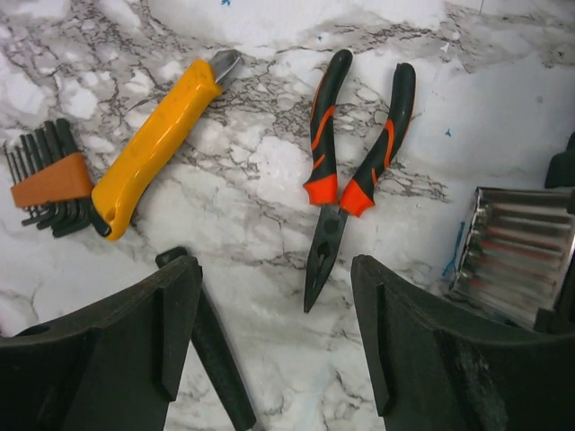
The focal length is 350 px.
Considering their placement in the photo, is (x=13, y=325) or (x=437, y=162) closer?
(x=437, y=162)

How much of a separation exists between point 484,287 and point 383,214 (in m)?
0.071

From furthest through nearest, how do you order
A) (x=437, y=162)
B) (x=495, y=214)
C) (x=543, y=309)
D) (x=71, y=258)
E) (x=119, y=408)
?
(x=71, y=258) > (x=437, y=162) > (x=495, y=214) > (x=543, y=309) > (x=119, y=408)

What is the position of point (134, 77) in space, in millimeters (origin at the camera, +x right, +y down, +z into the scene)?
(-107, -96, 240)

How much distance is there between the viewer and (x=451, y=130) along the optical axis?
8.65 inches

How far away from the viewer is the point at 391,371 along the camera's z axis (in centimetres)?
9.4

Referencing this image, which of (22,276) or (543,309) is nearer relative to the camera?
(543,309)

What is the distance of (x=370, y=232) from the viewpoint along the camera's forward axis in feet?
0.745

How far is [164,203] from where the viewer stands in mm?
241

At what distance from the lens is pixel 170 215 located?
0.790ft

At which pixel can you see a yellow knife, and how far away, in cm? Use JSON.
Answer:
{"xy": [157, 148], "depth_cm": 22.0}

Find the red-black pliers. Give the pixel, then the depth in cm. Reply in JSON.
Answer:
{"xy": [359, 180], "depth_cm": 21.1}

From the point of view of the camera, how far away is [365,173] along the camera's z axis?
21.1 centimetres

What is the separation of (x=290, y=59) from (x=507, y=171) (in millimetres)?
154

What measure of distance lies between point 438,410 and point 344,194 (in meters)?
0.154

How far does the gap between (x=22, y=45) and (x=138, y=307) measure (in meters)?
0.263

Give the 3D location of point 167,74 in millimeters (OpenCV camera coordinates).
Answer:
(-83, -97, 238)

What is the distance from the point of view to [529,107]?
214 millimetres

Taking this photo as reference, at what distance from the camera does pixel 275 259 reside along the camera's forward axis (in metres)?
0.234
